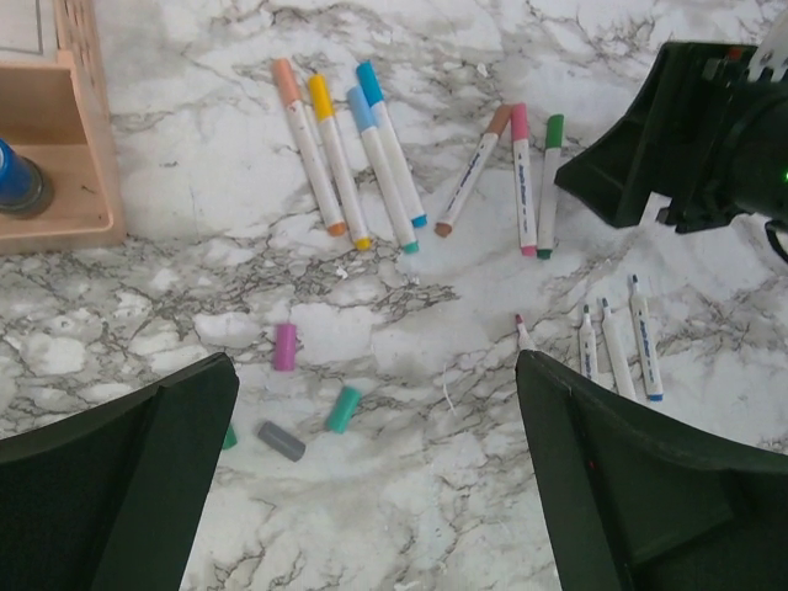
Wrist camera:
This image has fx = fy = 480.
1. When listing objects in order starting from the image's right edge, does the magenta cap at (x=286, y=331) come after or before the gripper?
After.
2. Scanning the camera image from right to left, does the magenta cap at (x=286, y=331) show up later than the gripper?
Yes.
